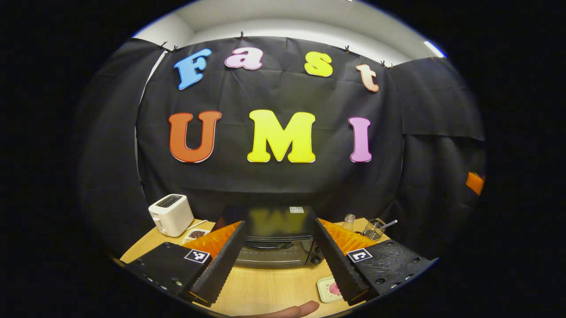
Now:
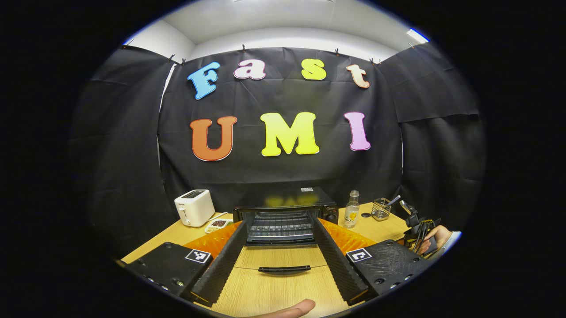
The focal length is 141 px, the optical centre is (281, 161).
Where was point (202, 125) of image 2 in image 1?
[181, 120]
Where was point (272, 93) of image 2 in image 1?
[266, 87]
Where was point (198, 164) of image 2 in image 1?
[175, 165]
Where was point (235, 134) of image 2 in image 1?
[218, 132]
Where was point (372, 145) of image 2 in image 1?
[373, 158]
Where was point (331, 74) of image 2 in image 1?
[338, 72]
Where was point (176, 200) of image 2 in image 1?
[150, 208]
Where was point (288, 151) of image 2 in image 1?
[279, 157]
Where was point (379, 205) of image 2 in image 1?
[372, 225]
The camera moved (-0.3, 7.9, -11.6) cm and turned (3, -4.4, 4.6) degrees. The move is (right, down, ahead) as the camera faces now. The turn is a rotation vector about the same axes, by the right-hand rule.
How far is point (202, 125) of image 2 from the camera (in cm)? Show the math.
In image 1: (181, 120)
Lens distortion: too large to triangulate
Depth ≈ 73.9 cm
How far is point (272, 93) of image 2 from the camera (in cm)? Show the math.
In image 1: (266, 87)
Lens distortion: too large to triangulate
Depth ≈ 76.6 cm
